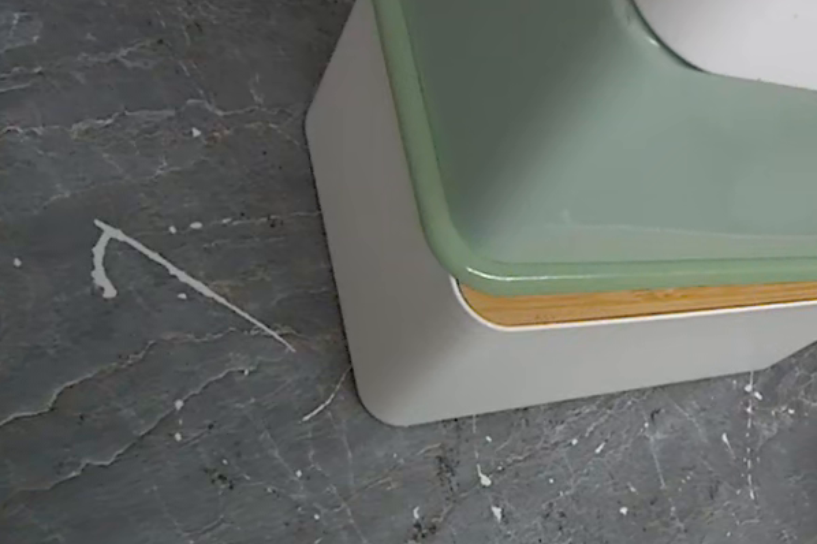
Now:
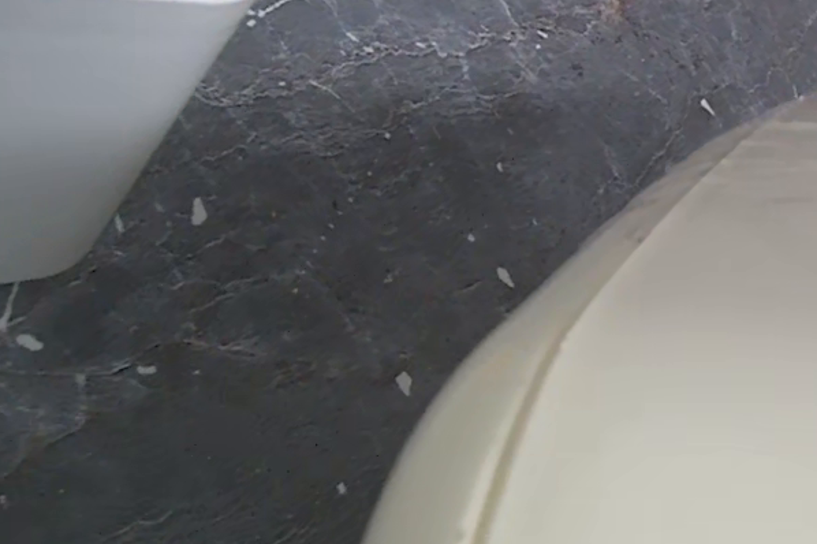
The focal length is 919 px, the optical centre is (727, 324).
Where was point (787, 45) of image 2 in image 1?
out of view
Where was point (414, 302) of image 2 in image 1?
out of view
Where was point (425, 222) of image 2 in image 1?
out of view
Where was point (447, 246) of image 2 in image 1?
out of view
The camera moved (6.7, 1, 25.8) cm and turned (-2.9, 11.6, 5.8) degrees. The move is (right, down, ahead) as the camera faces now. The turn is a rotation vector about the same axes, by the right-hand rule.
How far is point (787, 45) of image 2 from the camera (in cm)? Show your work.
Match in image 1: out of view, so can't triangulate
Depth by eye ≈ 48.5 cm
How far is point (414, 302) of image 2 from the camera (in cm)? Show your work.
Match in image 1: out of view, so can't triangulate
Depth by eye ≈ 25.4 cm
